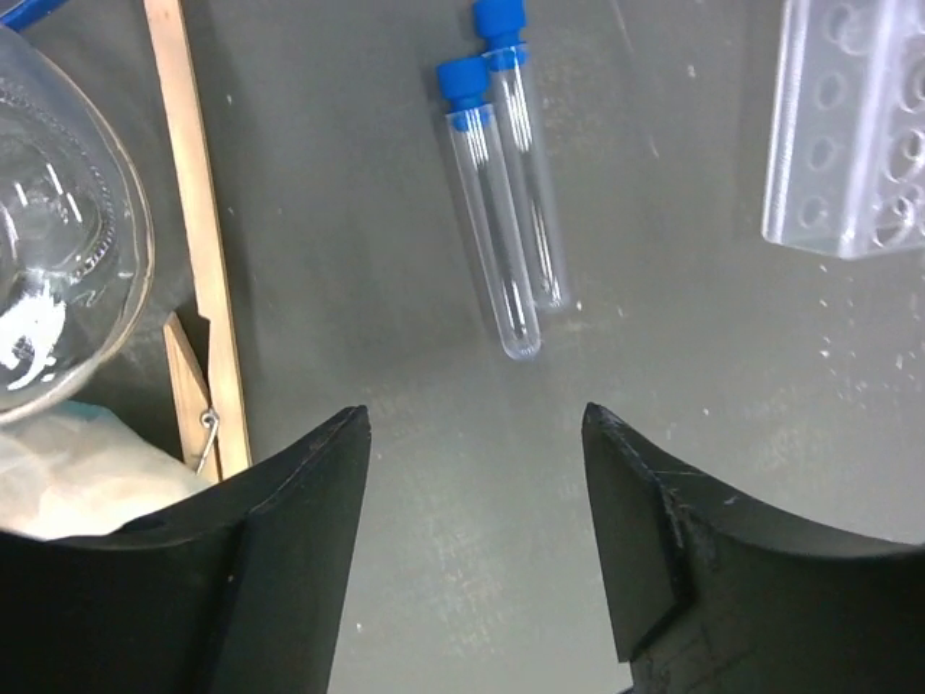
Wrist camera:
Prompt: Tell me the actual length of the blue-capped tube at (464, 78). Round it. Reply in plain English.
Response: About 9 cm.

Prompt: How much distance lies between the blue-capped tube at (464, 78) and the wooden stick at (210, 282), point to point? Round it. Reply in plain English.
Response: ~8 cm

